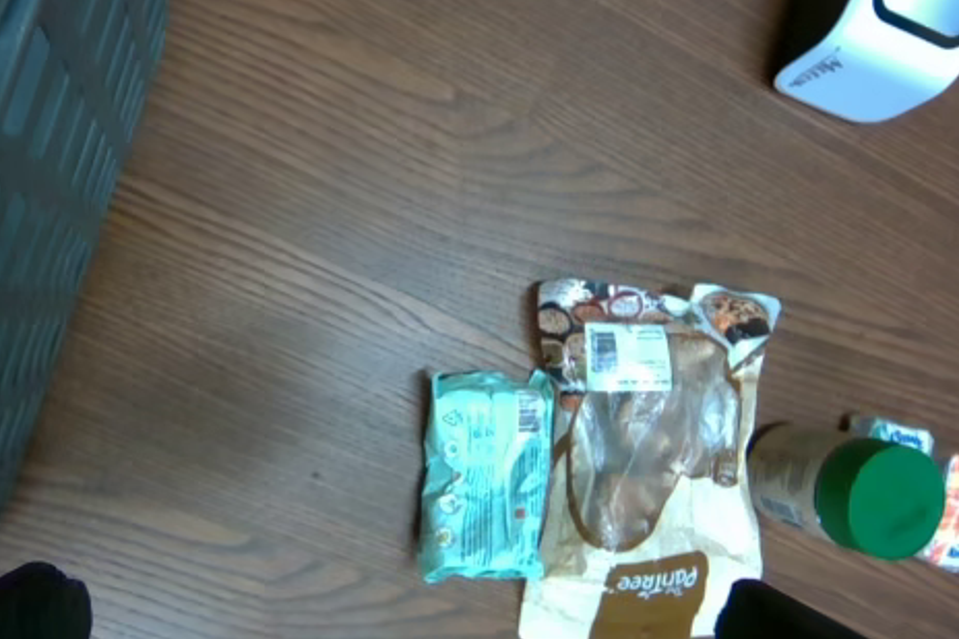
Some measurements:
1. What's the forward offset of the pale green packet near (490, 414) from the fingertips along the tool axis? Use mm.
261 millimetres
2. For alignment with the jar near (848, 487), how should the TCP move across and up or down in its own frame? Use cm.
24.7 centimetres right and 14.7 centimetres down
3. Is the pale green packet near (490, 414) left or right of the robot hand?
Right
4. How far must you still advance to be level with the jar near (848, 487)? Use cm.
23.0 centimetres
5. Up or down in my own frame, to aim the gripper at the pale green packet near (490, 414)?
Down
